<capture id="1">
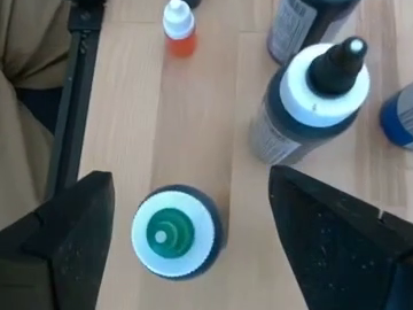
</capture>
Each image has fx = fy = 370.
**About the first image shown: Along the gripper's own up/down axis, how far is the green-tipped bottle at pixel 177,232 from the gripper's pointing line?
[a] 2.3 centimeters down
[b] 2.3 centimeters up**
a

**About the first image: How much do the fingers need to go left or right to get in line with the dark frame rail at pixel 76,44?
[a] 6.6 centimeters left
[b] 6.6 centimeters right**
a

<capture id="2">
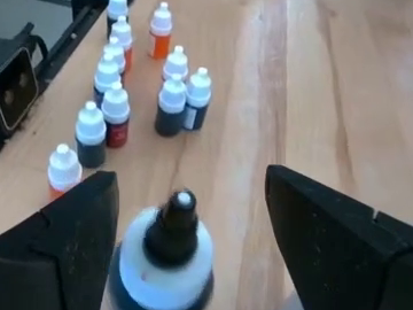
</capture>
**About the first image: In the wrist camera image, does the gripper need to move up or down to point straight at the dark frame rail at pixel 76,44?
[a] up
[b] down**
a

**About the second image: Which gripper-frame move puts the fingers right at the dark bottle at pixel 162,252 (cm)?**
0.9 centimeters left, 1.4 centimeters down, 1.6 centimeters back

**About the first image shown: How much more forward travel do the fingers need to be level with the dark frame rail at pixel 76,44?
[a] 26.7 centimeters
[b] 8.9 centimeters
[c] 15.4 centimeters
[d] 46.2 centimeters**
c

